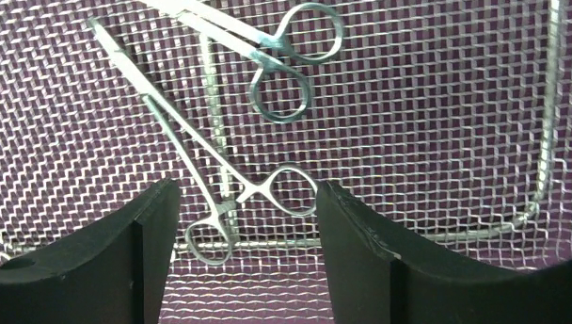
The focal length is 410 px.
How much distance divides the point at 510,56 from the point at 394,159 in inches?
2.60

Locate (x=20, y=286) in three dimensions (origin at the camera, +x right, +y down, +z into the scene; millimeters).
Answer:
(-33, 15, 48)

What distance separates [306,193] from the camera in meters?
0.211

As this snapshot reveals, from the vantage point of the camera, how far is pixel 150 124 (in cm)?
20.3

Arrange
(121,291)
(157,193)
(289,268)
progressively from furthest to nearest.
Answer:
(289,268) > (157,193) > (121,291)

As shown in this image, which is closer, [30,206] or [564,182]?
[564,182]

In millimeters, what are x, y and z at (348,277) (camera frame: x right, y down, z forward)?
(16, 29, 106)

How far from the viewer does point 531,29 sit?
0.176 metres

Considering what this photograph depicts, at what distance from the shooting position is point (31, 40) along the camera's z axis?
0.629 ft

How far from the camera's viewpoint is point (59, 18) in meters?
0.187

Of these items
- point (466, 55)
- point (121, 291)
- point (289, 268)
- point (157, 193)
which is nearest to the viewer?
point (121, 291)

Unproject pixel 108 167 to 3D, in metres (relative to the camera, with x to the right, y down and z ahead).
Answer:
(-0.095, 0.003, 0.213)

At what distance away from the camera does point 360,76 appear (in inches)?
7.38

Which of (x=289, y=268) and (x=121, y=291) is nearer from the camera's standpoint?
(x=121, y=291)

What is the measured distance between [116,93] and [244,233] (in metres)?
0.098

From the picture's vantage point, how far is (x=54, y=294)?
0.057 metres

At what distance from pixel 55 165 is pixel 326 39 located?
0.159 meters

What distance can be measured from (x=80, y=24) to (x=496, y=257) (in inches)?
9.28

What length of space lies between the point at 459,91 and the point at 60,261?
0.172 metres

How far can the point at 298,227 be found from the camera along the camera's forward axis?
217 mm

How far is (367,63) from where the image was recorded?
18.5 centimetres

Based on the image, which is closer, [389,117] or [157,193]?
[157,193]

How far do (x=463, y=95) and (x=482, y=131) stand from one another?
0.020 metres
